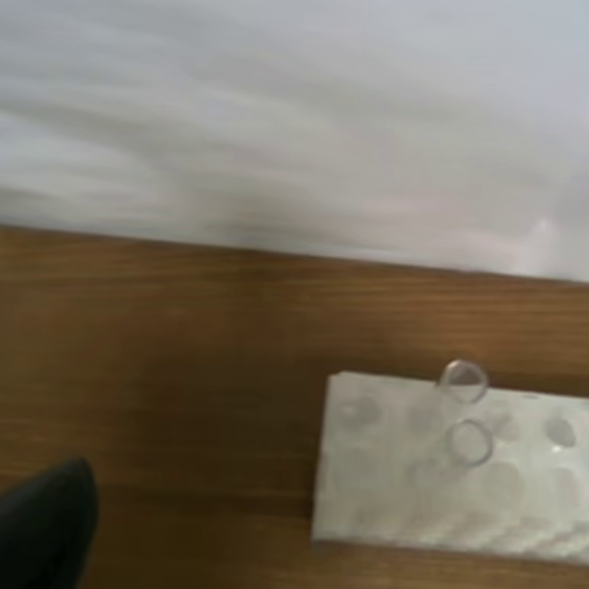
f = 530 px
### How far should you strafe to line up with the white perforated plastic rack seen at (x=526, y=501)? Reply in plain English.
The lateral move that lines the hand up with the white perforated plastic rack seen at (x=526, y=501) is 6.6cm right.

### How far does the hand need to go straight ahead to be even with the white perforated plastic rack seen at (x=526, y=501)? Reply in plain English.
Counting only the direction the gripper points, the white perforated plastic rack seen at (x=526, y=501) is ahead of the jaw tips by 8.8cm.

